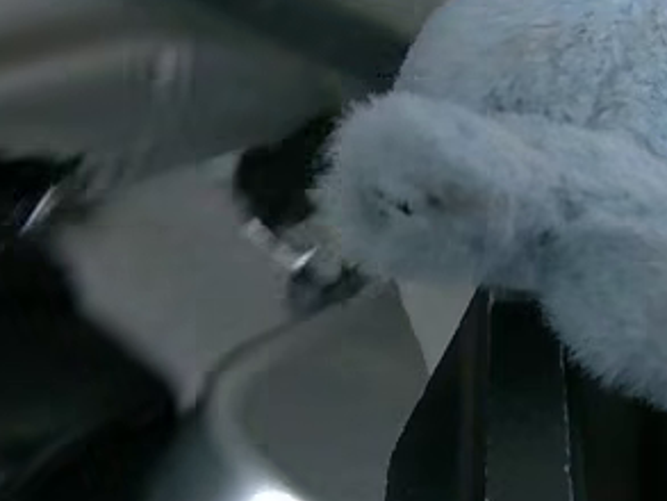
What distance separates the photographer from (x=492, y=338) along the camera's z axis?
0.225 ft

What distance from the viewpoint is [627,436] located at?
69 mm

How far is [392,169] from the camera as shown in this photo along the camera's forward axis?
2.83 inches

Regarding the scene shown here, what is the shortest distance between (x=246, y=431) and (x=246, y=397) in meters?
0.011

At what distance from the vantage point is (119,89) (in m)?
0.444

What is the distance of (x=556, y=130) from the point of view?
0.077 metres

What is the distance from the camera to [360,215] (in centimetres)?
7.3

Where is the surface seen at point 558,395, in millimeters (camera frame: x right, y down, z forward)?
(16, 11, 65)

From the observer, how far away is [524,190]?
0.070m

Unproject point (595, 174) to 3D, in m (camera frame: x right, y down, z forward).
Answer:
(0.021, -0.006, 0.071)

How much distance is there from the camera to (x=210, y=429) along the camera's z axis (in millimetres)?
274

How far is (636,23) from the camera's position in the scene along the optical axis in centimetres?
8.4

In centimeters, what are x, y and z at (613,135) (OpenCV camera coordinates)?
(2.5, -1.0, 7.6)

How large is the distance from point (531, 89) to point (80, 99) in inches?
15.05

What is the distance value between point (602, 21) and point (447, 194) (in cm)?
2.9

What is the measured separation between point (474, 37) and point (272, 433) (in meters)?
0.196
